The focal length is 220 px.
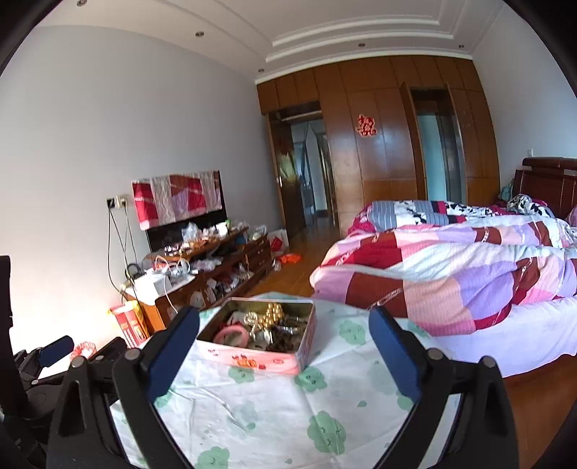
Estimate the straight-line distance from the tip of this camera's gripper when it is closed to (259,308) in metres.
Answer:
0.36

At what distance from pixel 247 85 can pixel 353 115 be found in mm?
1690

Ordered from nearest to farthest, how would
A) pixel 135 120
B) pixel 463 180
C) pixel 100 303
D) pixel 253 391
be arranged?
pixel 253 391
pixel 100 303
pixel 135 120
pixel 463 180

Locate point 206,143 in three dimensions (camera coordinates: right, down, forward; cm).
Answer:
(-80.3, -109.8, 208.4)

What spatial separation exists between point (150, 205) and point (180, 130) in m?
0.92

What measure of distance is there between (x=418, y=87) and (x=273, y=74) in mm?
2224

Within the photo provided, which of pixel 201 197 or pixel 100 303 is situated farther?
pixel 201 197

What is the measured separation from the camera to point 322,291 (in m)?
0.68

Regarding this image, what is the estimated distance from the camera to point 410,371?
0.06 meters

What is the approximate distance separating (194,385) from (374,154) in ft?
10.25

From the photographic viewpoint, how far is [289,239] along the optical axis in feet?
11.39

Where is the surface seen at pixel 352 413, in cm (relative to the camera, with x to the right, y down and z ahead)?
(9.1, 21.6, 21.5)

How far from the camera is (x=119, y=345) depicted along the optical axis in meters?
0.14

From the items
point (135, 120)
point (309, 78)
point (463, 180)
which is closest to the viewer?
point (135, 120)

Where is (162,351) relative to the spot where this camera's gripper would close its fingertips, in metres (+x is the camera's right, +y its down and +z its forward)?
(-0.049, 0.006, -0.057)

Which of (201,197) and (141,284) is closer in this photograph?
(141,284)

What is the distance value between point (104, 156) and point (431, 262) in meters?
2.00

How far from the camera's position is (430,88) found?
1919mm

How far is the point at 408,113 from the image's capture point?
217.9cm

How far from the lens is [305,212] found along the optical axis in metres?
4.30

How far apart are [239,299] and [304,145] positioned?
4134 mm

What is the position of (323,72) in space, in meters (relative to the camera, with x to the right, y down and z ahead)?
(0.627, -2.579, 2.497)

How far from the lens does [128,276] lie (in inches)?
51.18

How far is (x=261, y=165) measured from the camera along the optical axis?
9.943ft

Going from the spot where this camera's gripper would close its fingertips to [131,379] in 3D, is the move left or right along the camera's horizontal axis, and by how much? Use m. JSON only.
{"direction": "left", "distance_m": 0.053}

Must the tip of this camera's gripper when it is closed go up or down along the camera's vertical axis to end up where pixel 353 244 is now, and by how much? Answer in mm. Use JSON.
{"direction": "up", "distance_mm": 44}
